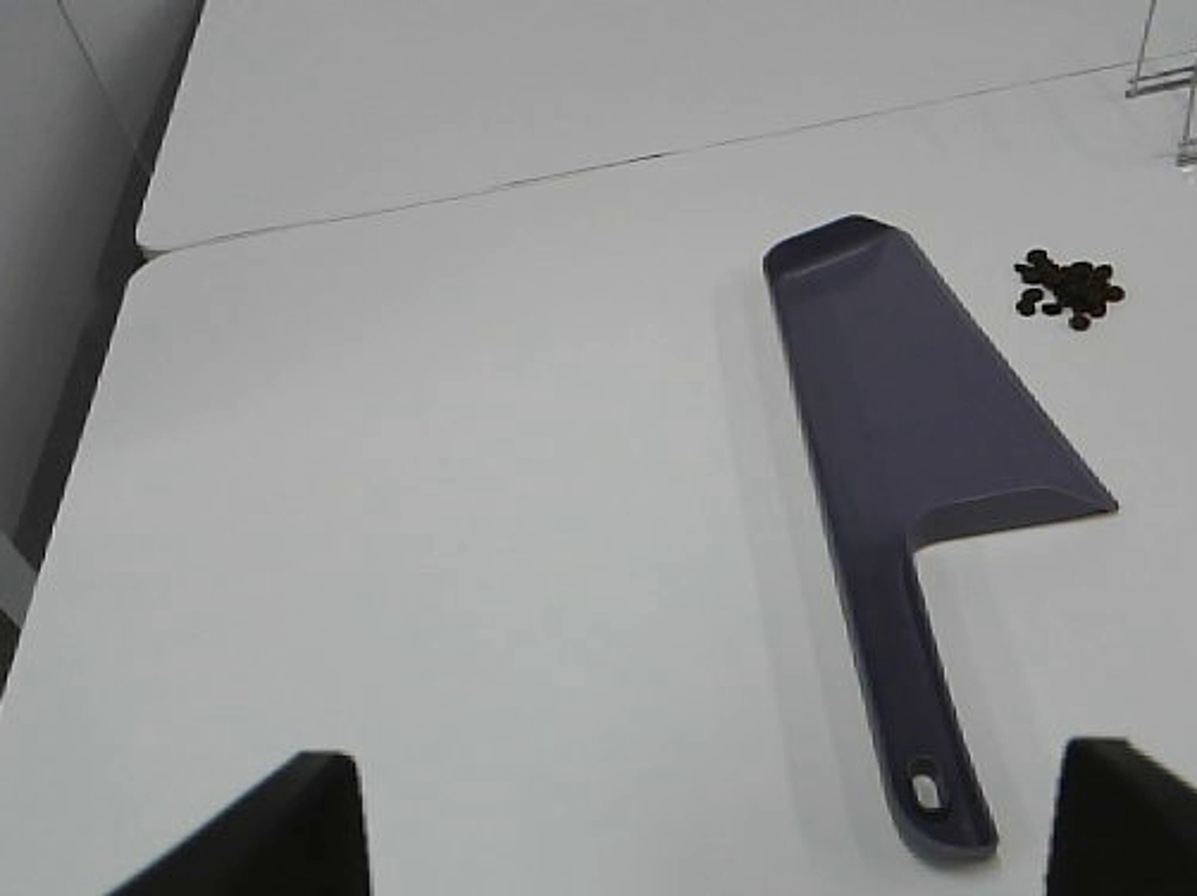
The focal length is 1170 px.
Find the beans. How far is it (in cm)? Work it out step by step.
Pixel: (1071, 289)
Edges: (1020, 281), (1111, 302)
Span in the image = sqrt((1111 - 1020)^2 + (302 - 281)^2) = 93 px
Real span: about 4.2 cm
Depth = focal length * real span / span in the image = 1170 * 4.2 / 93 = 52.8 cm
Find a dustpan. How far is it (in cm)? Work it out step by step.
Pixel: (909, 453)
Edges: (833, 557), (1109, 493)
Span in the image = sqrt((1109 - 833)^2 + (557 - 493)^2) = 283 px
Real span: about 11.3 cm
Depth = focal length * real span / span in the image = 1170 * 11.3 / 283 = 46.7 cm
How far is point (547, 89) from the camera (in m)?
0.717
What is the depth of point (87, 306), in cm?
75.1
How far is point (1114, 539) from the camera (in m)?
0.451
